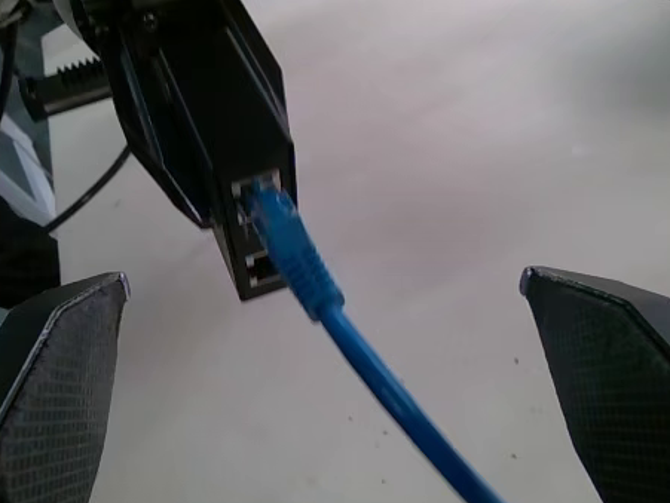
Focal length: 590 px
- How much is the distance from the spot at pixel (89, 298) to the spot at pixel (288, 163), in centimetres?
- roughly 5.5 cm
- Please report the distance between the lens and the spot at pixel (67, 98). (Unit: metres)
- roughly 0.169 m
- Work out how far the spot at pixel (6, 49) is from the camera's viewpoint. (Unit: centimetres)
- roughly 23.9 cm
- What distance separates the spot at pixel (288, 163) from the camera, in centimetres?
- roughly 12.4 cm
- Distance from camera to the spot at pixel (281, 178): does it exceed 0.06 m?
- yes
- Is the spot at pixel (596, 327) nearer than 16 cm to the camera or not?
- yes
